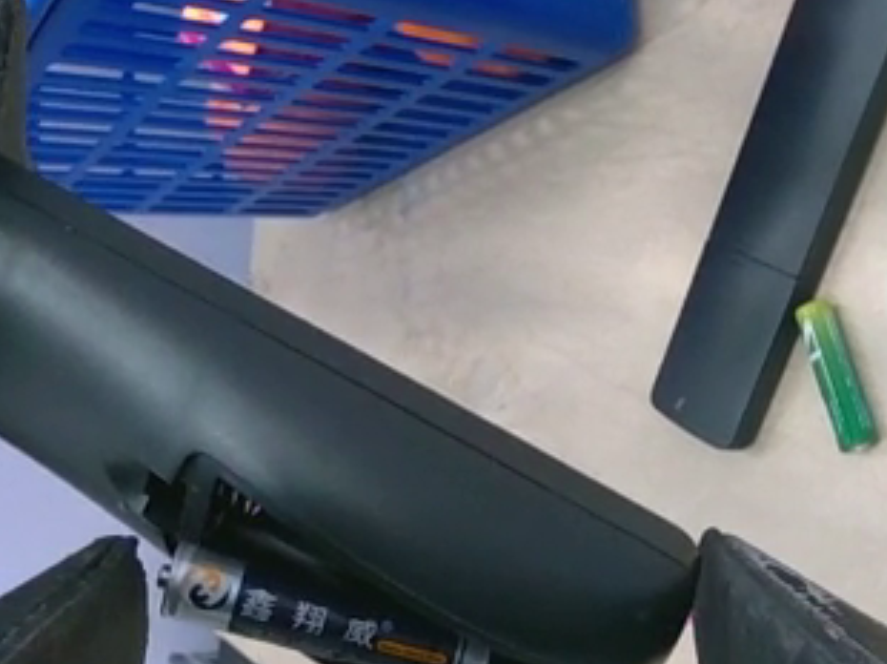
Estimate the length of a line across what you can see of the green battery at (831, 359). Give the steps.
Real size: about 4.3 cm
Opposite edges: (811, 300), (862, 446)
Apparent size = sqrt((862 - 811)^2 + (446 - 300)^2) = 155 px
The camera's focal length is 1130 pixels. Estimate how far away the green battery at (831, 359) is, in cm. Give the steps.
Depth = focal length * real size / apparent size = 1130 * 4.3 / 155 = 31.3 cm
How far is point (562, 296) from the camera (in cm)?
41.6
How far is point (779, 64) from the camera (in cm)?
32.2
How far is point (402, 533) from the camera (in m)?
0.130
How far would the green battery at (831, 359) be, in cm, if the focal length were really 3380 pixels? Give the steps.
Depth = focal length * real size / apparent size = 3380 * 4.3 / 155 = 93.8 cm
